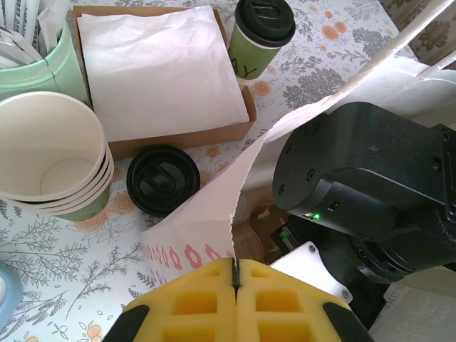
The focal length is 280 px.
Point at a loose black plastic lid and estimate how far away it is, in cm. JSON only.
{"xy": [162, 179], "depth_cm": 36.0}
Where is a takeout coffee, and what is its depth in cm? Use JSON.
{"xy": [262, 39], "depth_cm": 36.9}
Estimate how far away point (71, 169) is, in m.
0.30
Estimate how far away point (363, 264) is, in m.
0.19
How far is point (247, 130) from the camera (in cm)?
40.7
